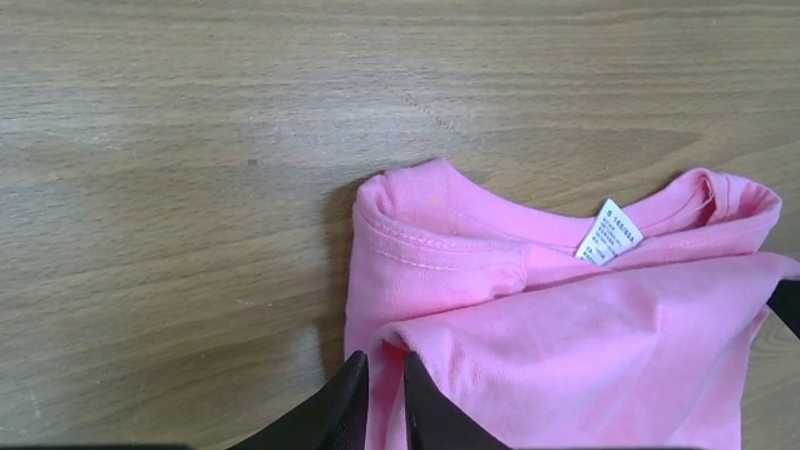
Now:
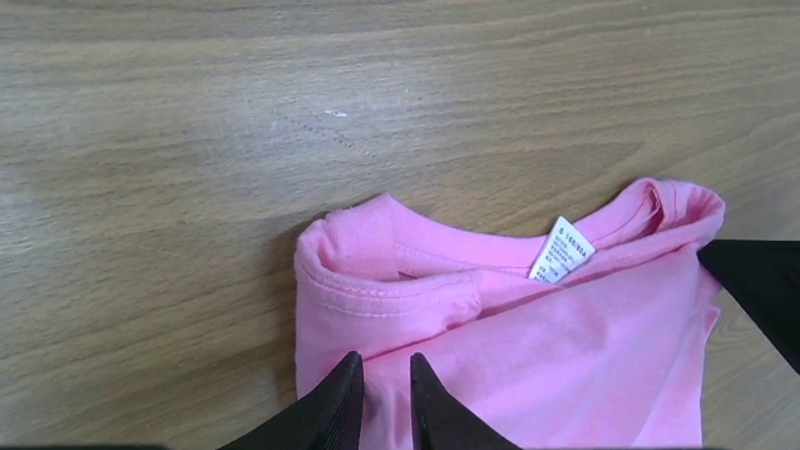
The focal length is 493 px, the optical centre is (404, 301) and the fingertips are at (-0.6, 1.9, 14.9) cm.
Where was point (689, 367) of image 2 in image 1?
[731, 367]
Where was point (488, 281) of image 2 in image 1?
[535, 255]
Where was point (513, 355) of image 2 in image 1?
[562, 328]
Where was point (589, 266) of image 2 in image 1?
[638, 252]
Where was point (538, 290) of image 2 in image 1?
[585, 271]
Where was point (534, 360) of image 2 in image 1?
[583, 334]
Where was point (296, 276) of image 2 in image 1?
[354, 225]
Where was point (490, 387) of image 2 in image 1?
[541, 354]
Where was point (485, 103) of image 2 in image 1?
[548, 77]
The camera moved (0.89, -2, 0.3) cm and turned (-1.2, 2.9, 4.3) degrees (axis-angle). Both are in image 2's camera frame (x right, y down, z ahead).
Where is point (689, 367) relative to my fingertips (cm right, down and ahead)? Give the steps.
Same point in image 1: (731, 367)
Lens distortion: small
Corrected for the turn = (731, 367) rotated by (1.2, -2.9, -4.3) degrees = (699, 332)
Shift in y = 332 - 367 = -35 px
Pixels from centre = 332 - 301 = 31 px
Depth = (focal length × move down - pixels from centre × move ahead) / shift = (493 × (-2) - 31 × 0.3) / (-35) = (-986 - 9.3) / (-35) = -995.3 / (-35) = 28.4 cm
Right of the camera ≈ 16.6 cm
Down from the camera ≈ 3.9 cm
Offset = (right, down, depth) - fingertips = (16.6, 3.9, 28.4) - (-0.6, 1.9, 14.9) = (17.2, 2.0, 13.5) cm
Would closing now pinch that exact spot? no
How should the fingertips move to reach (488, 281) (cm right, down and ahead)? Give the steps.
Same point in image 1: (535, 255)
Lens distortion: small
Corrected for the turn = (535, 255) rotated by (1.2, -2.9, -4.3) degrees = (505, 236)
Shift in y = 236 - 281 = -45 px
Pixels from centre = 236 - 301 = -65 px
Depth = (focal length × move down - pixels from centre × move ahead) / shift = (493 × (-2) - (-65) × 0.3) / (-45) = (-986 - (-19.5)) / (-45) = -966.5 / (-45) = 21.5 cm
Right of the camera = (x - centre x) × depth / focal length = (488 - 404) × 21.5 / 493 = 3.7 cm
Down from the camera = (y - centre y) × depth / focal length = (281 - 301) × 21.5 / 493 = -0.9 cm
Offset = (right, down, depth) - fingertips = (3.7, -0.9, 21.5) - (-0.6, 1.9, 14.9) = (4.3, -2.8, 6.6) cm
Would closing now pinch that exact spot? no
